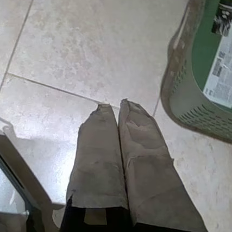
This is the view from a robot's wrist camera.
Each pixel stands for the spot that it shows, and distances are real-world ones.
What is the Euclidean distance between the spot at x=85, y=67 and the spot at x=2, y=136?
23.7 cm
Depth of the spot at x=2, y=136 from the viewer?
74.7 cm
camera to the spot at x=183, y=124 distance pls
77.9 cm
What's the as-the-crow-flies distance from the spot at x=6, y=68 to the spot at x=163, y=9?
37.9 cm
